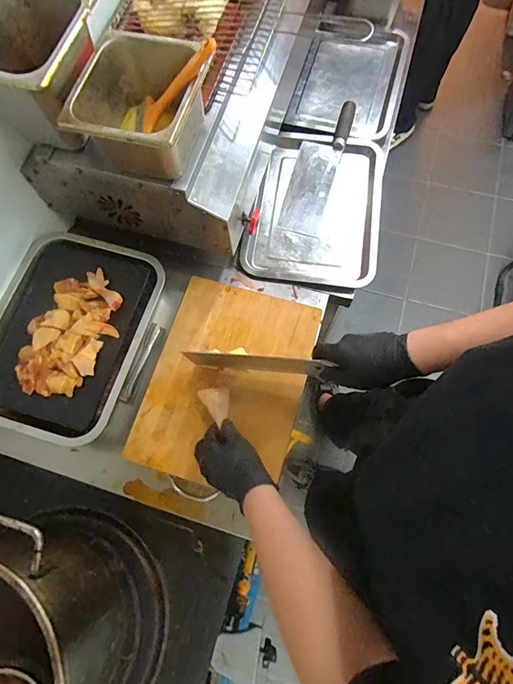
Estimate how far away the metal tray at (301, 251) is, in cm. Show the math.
Endpoints: (315, 142), (315, 286)
Physical size: about 29.6 cm
Size in the image = 286 - 142 = 144 px
Focal length: about 380 px
Distance = focal length * physical size / size in the image = 380 * 29.6 / 144 = 78.1 cm
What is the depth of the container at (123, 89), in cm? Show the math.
Endpoints: (167, 37), (114, 169)
Physical size: about 19.1 cm
Size in the image = sqrt((167 - 114)^2 + (169 - 37)^2) = 142 px
Distance = focal length * physical size / size in the image = 380 * 19.1 / 142 = 51.1 cm
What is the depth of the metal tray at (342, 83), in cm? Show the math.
Endpoints: (294, 90), (402, 90)
Physical size: about 24.9 cm
Size in the image = 402 - 294 = 108 px
Distance = focal length * physical size / size in the image = 380 * 24.9 / 108 = 87.6 cm
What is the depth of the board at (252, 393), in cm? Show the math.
Endpoints: (250, 290), (194, 483)
Physical size: about 34.4 cm
Size in the image = sqrt((250 - 194)^2 + (483 - 290)^2) = 201 px
Distance = focal length * physical size / size in the image = 380 * 34.4 / 201 = 65.0 cm
